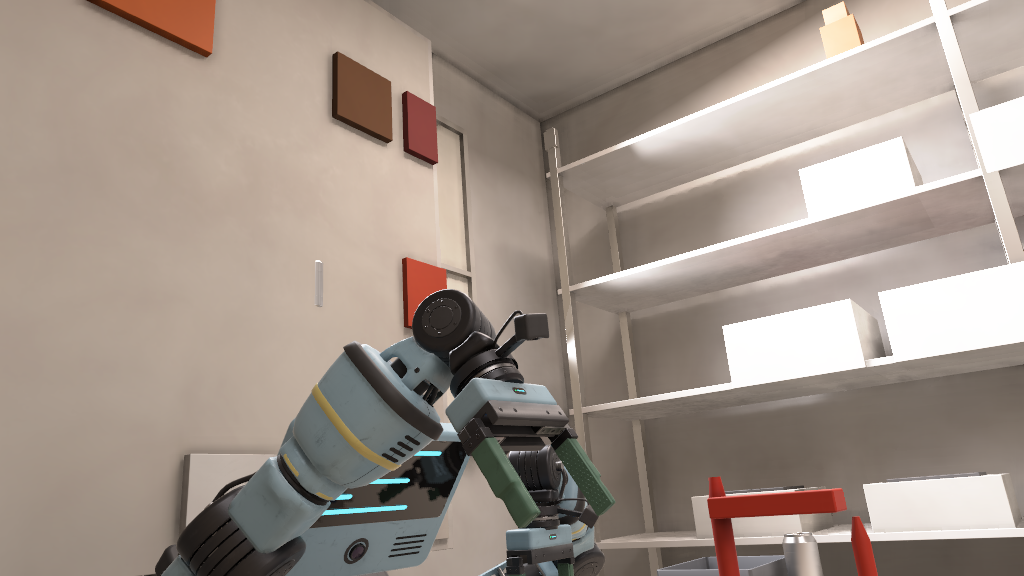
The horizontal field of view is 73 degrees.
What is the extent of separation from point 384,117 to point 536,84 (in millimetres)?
1529

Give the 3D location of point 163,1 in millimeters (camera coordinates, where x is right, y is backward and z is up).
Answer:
(-836, -1656, 687)

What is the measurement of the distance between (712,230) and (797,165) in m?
0.445

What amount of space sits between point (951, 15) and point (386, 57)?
1809 mm

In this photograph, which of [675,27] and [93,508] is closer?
[93,508]

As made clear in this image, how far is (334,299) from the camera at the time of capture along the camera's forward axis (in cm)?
188.7

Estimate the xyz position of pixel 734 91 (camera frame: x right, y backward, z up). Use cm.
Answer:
(103.0, -319.9, 91.0)

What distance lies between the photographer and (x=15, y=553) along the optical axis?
3.904 ft

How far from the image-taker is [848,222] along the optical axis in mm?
2323

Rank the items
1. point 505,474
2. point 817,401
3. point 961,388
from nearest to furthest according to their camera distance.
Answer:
1. point 505,474
2. point 961,388
3. point 817,401

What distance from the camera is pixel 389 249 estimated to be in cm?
210.5

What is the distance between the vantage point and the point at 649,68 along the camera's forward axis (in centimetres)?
347.8

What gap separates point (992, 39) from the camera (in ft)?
7.567

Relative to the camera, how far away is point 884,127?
276.6cm

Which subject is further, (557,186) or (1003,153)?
(557,186)

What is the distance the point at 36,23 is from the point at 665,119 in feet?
8.662

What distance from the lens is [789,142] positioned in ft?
9.502

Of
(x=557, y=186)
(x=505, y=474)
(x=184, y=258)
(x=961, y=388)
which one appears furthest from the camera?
(x=557, y=186)

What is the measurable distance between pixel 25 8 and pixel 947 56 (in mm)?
2472

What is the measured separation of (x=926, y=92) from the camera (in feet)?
8.518

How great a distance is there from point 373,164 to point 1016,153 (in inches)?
74.33

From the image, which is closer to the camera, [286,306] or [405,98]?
[286,306]

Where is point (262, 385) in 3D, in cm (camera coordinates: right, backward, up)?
(-59.5, -164.8, -23.3)
